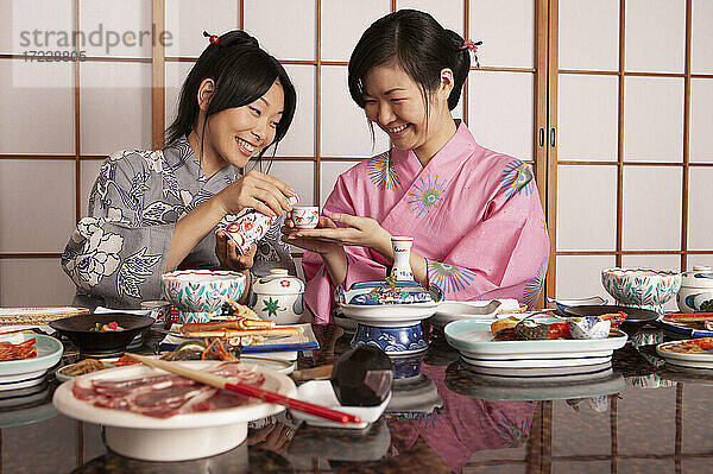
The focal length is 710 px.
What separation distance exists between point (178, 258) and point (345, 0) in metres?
1.97

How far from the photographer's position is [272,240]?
2555 mm

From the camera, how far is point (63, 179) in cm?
344

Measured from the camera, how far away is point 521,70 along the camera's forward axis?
3.76 metres

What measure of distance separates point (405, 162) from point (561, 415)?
4.90ft

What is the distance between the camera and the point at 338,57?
11.8 ft

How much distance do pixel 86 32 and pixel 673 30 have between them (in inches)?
122

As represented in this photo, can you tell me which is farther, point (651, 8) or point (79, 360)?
point (651, 8)

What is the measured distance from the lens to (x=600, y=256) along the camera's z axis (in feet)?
12.8

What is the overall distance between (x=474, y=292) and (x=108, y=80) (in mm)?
2263

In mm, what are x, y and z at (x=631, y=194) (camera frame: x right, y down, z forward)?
(1530, -238, 3959)

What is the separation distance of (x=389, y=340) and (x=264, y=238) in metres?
1.29

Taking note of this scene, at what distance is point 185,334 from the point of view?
1.27 meters

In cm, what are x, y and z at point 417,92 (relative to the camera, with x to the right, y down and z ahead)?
(19, -46, 224)

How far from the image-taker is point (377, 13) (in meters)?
3.60

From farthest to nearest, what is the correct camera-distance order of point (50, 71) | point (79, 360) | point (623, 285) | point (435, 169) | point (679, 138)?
point (679, 138)
point (50, 71)
point (435, 169)
point (623, 285)
point (79, 360)

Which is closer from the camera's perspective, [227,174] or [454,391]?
[454,391]

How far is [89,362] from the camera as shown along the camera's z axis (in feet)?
3.76

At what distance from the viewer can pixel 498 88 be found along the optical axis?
3.75 meters

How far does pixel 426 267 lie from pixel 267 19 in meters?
2.03

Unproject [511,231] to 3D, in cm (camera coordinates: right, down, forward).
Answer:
(46, -2, 210)

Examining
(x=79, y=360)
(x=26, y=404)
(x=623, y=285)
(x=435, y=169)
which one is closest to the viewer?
(x=26, y=404)

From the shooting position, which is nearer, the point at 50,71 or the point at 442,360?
the point at 442,360
